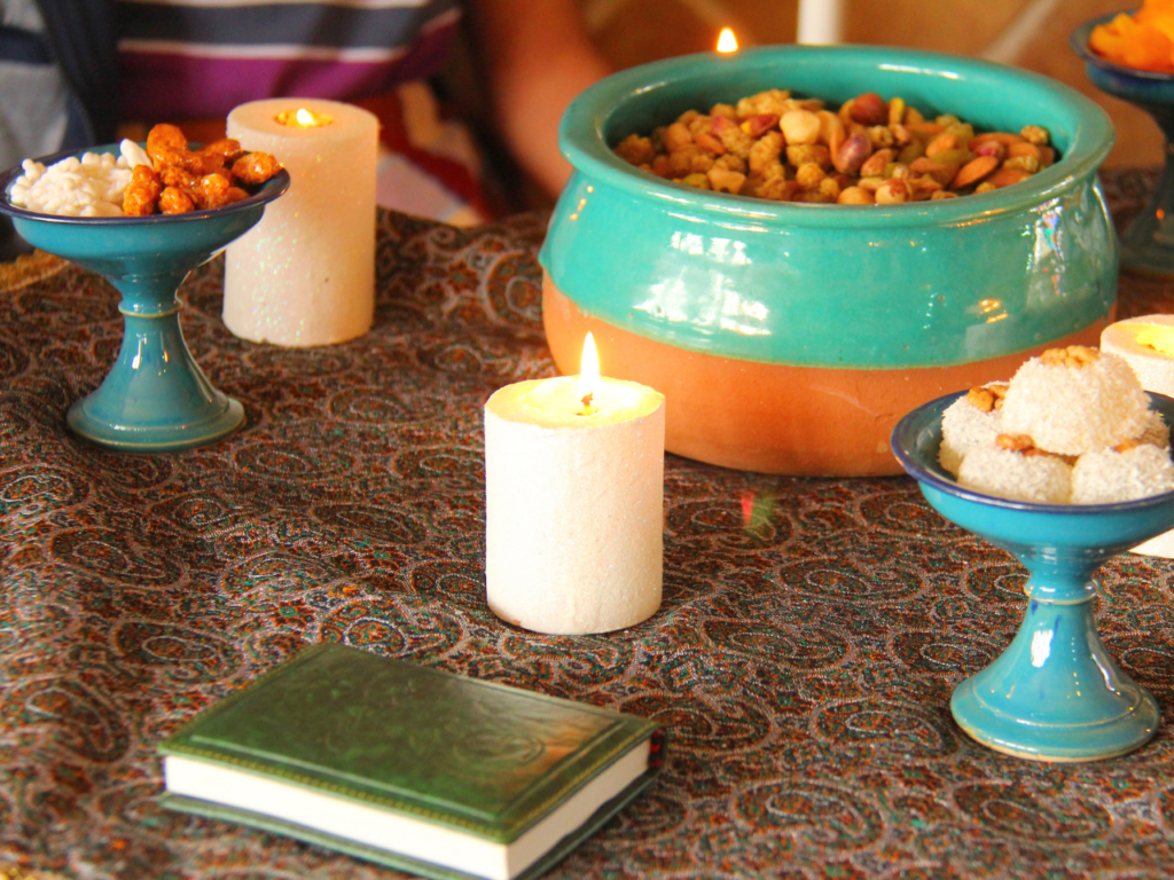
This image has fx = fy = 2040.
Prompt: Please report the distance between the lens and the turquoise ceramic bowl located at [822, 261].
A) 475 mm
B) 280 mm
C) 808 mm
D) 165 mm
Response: C

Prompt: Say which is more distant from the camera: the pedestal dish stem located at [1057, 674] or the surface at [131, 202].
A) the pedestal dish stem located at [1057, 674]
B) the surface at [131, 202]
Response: B

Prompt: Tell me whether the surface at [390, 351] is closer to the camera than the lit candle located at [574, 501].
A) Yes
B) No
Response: B

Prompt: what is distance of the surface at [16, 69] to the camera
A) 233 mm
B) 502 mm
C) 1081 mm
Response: C

